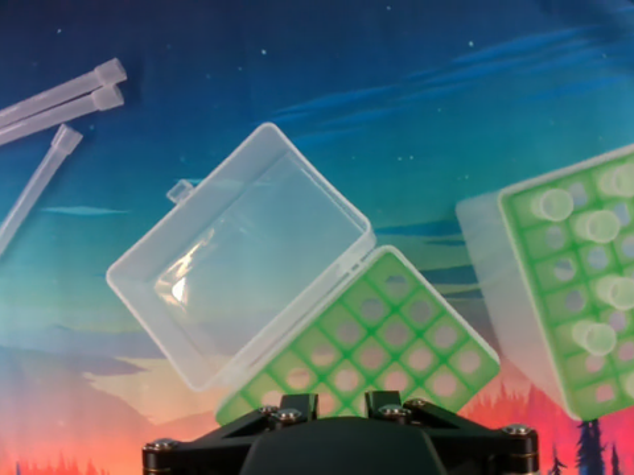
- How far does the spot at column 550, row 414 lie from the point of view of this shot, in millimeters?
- About 432 mm
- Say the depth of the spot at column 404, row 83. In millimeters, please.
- About 425 mm
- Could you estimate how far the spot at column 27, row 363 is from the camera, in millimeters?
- About 434 mm
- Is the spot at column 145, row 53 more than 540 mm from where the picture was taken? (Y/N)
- N
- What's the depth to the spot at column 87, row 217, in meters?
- About 0.431 m
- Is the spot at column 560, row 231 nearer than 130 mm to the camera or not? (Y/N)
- N
